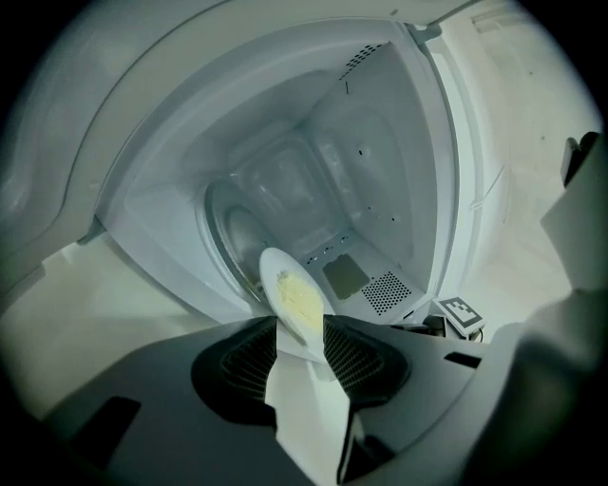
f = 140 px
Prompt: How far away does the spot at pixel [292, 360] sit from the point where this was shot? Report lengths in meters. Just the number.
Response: 0.187

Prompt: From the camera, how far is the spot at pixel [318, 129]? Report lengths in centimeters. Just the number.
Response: 20.3

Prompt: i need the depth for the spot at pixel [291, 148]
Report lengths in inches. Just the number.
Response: 10.5

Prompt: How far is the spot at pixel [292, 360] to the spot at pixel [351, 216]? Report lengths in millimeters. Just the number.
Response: 324

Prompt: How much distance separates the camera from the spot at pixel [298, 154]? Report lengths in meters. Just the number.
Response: 0.275

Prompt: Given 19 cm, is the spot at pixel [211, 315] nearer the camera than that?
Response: Yes.

